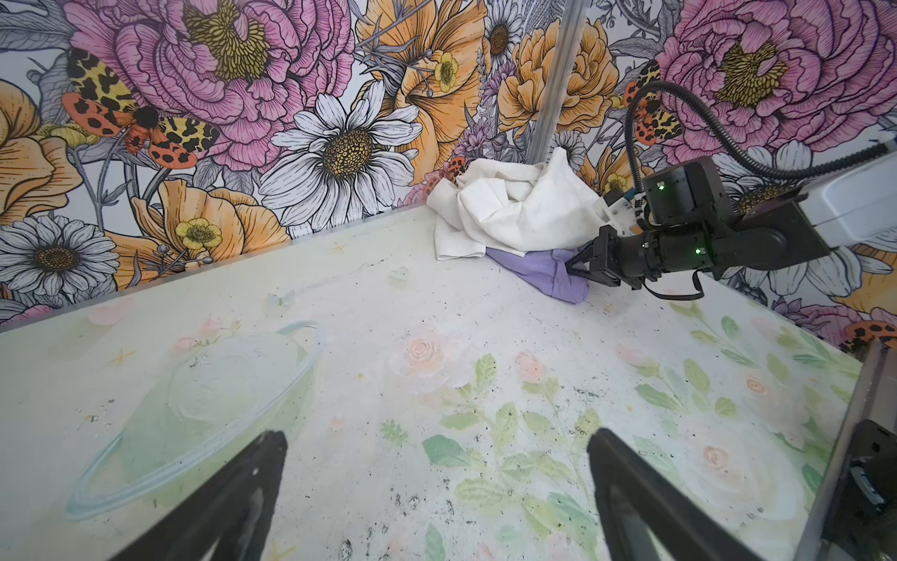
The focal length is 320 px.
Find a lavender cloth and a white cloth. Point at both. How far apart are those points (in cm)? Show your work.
Lavender cloth: pixel (540, 267), depth ~ 54.9 cm
White cloth: pixel (518, 209), depth ~ 53.4 cm
Difference across the image ~ 10.1 cm
Depth difference = 54.9 - 53.4 = 1.5 cm
Distance = sqrt(difference across the image**2 + depth difference**2) = sqrt(10.1**2 + 1.5**2) = 10.2 cm
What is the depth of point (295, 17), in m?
0.461
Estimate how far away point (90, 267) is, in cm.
47.6
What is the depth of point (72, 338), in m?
0.422
